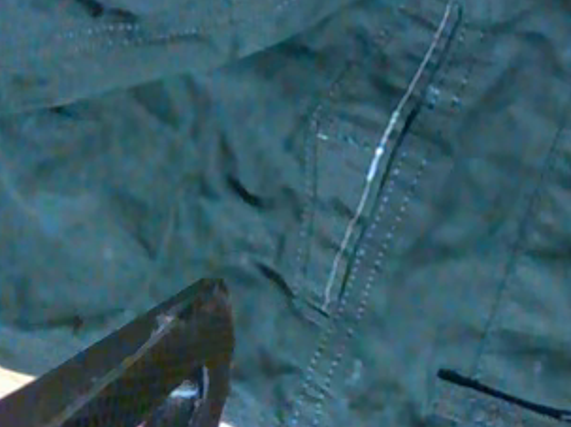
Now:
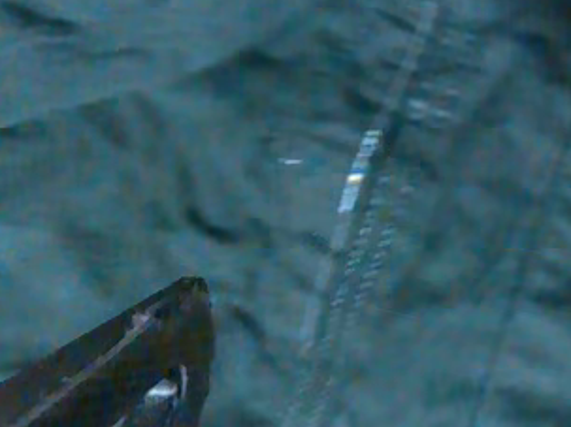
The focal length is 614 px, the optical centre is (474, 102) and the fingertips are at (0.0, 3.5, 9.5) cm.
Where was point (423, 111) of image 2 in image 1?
[439, 97]
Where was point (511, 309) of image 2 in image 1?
[512, 263]
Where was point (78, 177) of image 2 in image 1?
[126, 150]
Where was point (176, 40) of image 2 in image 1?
[235, 28]
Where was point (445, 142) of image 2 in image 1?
[457, 122]
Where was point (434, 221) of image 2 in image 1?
[446, 189]
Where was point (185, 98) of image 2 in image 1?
[230, 81]
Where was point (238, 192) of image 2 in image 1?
[274, 164]
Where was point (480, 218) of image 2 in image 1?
[486, 187]
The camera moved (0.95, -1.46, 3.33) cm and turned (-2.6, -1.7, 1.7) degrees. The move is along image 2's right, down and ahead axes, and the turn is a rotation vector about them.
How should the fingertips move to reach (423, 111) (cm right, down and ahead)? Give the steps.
In image 1: (439, 97)
Lens distortion: small
With the camera's turn undone = (439, 97) rotated by (2.6, 1.7, -1.7) degrees = (457, 70)
Parallax in y = 70 - 111 = -41 px
Pixels from centre = 70 - 102 = -32 px
Depth = (focal length · move down - pixels from centre · move ahead) / parallax = (614 · (-1.46) - (-32) · 3.33) / (-41) = (-896.44 - (-106.56)) / (-41) = -789.88 / (-41) = 19.3 cm
Right of the camera = (x - centre x) · depth / focal length = (423 - 474) · 19.3 / 614 = -1.6 cm
Down from the camera = (y - centre y) · depth / focal length = (111 - 102) · 19.3 / 614 = 0.3 cm
Offset = (right, down, depth) - fingertips = (-1.6, 0.3, 19.3) - (0.0, 3.5, 9.5) = (-1.6, -3.2, 9.8) cm
Would the fingertips close on that exact spot? no
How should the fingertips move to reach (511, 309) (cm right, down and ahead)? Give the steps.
In image 1: (512, 263)
Lens distortion: small
With the camera's turn undone = (512, 263) rotated by (2.6, 1.7, -1.7) degrees = (534, 232)
Parallax in y = 232 - 309 = -77 px
Pixels from centre = 232 - 102 = 130 px
Depth = (focal length · move down - pixels from centre · move ahead) / parallax = (614 · (-1.46) - 130 · 3.33) / (-77) = (-896.44 - 432.9) / (-77) = -1329.34 / (-77) = 17.3 cm
Right of the camera = (x - centre x) · depth / focal length = (511 - 474) · 17.3 / 614 = 1.0 cm
Down from the camera = (y - centre y) · depth / focal length = (309 - 102) · 17.3 / 614 = 5.8 cm
Offset = (right, down, depth) - fingertips = (1.0, 5.8, 17.3) - (0.0, 3.5, 9.5) = (1.0, 2.3, 7.8) cm
Would the fingertips close on that exact spot? no
